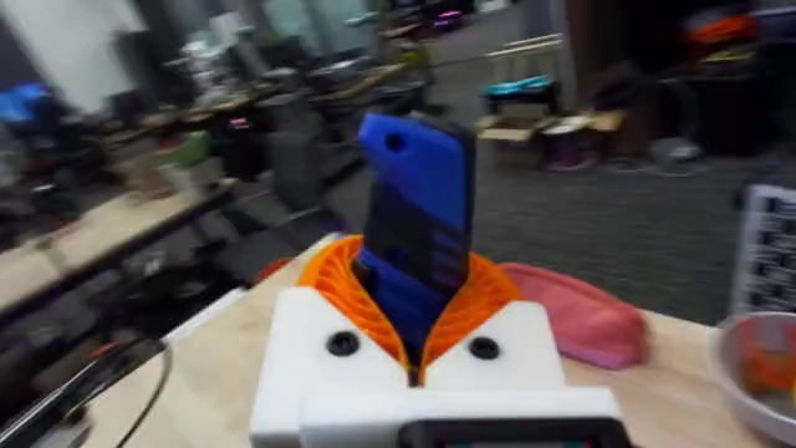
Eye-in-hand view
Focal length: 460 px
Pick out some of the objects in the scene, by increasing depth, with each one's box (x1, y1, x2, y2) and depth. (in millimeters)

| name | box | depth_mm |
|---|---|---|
| white bowl | [710, 312, 796, 446] | 504 |
| wooden desk | [86, 241, 760, 448] | 536 |
| pink pouch | [500, 263, 648, 370] | 596 |
| wooden desk | [0, 194, 192, 309] | 1977 |
| wooden desk | [101, 83, 277, 148] | 4430 |
| wooden desk | [311, 63, 407, 102] | 4516 |

